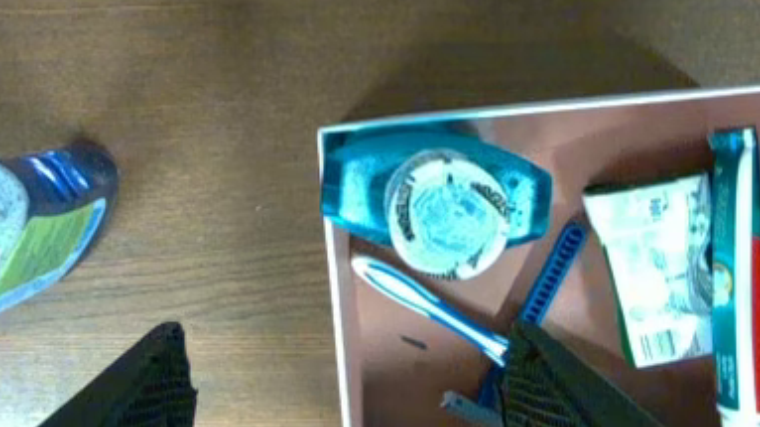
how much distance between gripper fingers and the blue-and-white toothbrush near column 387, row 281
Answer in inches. The fingertips are 9.3 inches from the blue-and-white toothbrush near column 387, row 281.
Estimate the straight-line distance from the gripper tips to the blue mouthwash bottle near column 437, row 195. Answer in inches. The fingertips are 3.1 inches from the blue mouthwash bottle near column 437, row 195.
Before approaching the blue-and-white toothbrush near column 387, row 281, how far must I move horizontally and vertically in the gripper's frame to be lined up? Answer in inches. The sideways and vertical offset from the gripper's axis to the blue-and-white toothbrush near column 387, row 281 is 0.7 inches right and 5.5 inches down.
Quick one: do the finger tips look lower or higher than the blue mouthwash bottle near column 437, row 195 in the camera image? In the camera image, the finger tips appear lower than the blue mouthwash bottle near column 437, row 195.
